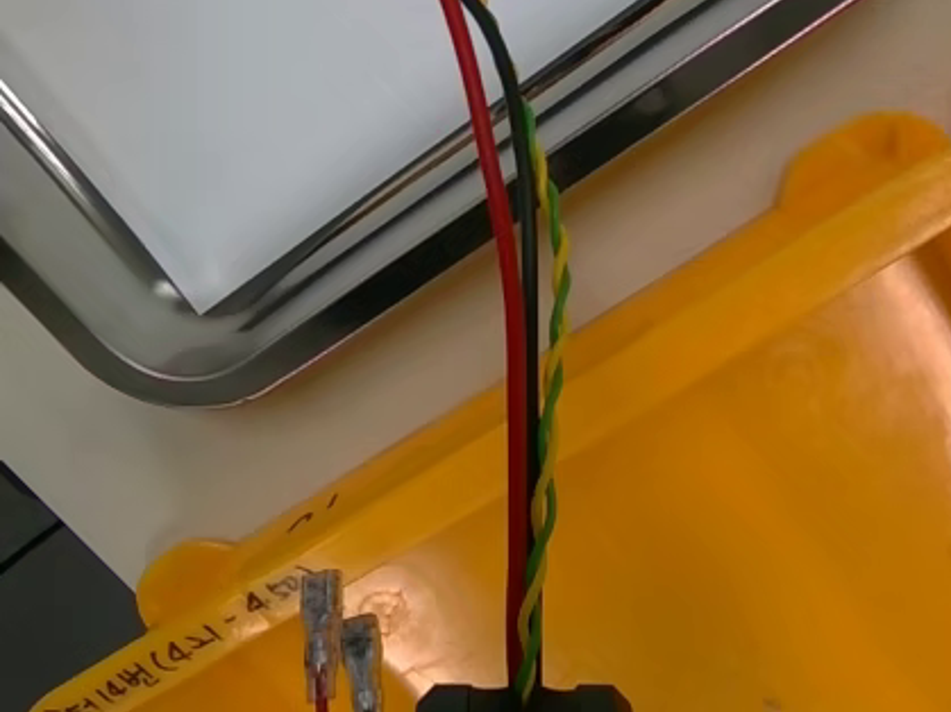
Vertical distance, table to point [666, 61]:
2.7 centimetres
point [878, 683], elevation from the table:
0.0 centimetres
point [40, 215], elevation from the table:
2.2 centimetres
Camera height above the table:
24.6 centimetres
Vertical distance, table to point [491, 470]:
6.6 centimetres
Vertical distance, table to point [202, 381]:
3.3 centimetres
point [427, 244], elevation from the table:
3.3 centimetres
